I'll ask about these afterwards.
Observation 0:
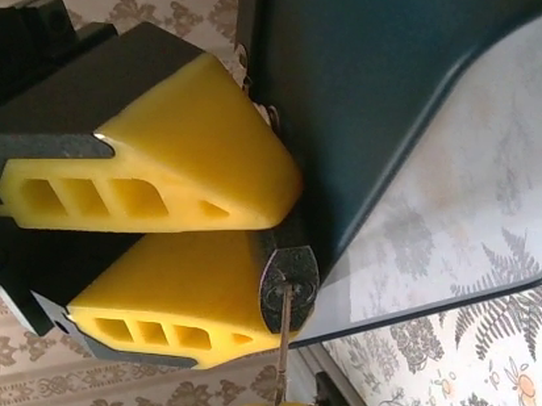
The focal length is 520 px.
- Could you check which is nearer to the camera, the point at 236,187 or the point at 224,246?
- the point at 236,187
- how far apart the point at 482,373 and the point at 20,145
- ~265 mm
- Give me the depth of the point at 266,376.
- ~827 mm
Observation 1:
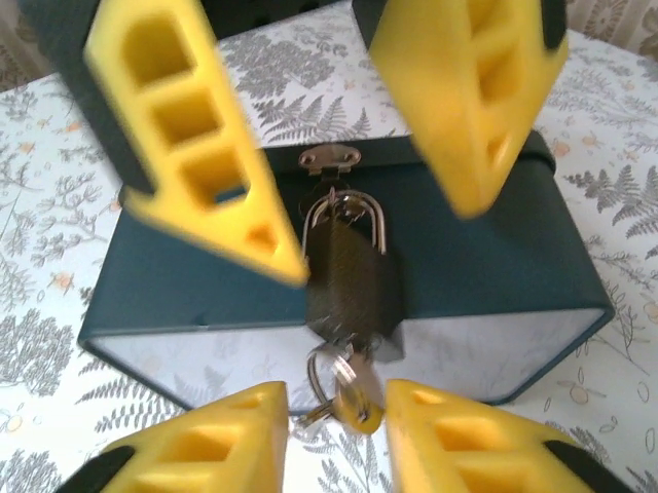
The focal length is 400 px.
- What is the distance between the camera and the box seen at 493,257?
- ~125 mm
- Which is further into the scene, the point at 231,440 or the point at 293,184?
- the point at 293,184
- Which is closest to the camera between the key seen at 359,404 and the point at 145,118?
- the point at 145,118
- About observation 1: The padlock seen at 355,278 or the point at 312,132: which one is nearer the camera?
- the padlock seen at 355,278
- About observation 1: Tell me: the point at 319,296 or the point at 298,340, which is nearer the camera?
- the point at 319,296
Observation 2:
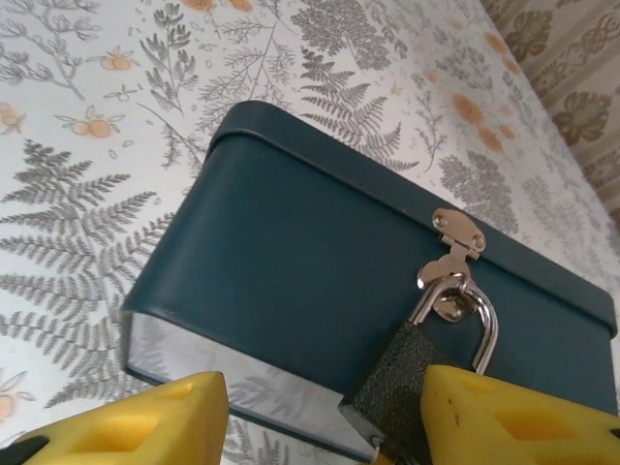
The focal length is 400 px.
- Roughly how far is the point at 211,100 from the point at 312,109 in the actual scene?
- ~82 mm
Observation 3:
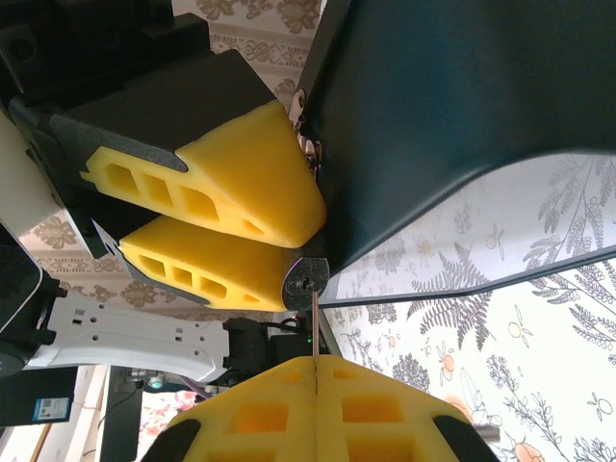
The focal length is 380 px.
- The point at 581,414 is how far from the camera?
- ~166 mm
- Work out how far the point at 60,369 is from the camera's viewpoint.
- ~944 mm
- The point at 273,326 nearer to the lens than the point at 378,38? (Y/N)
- N
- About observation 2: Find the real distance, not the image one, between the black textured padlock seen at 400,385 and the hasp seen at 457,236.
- ~60 mm
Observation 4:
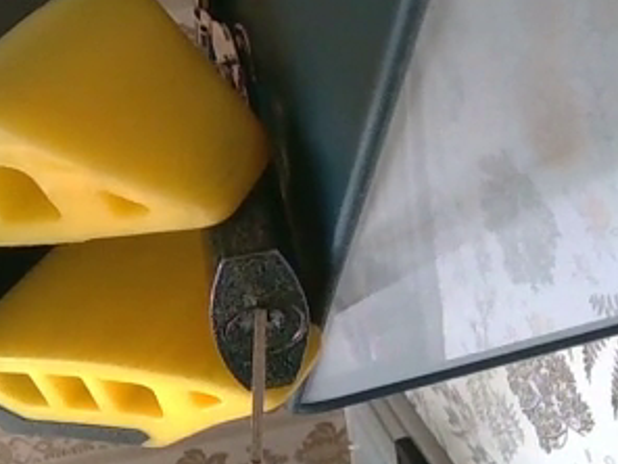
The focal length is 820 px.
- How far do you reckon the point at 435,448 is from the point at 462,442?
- ~69 mm
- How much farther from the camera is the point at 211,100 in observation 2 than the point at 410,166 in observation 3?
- 217 mm
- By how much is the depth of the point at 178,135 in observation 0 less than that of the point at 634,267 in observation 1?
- 157 mm
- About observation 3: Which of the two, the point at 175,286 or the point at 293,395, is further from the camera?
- the point at 175,286
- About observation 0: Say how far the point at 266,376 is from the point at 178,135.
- ~784 mm
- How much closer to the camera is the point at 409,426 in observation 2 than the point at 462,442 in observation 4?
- 389 mm
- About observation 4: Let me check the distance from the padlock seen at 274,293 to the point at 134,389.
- ~44 mm
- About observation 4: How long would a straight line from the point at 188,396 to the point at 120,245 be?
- ~33 mm
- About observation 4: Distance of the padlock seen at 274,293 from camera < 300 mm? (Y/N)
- Y
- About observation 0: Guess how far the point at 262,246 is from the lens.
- ~111 mm
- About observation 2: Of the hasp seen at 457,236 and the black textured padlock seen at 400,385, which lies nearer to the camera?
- the black textured padlock
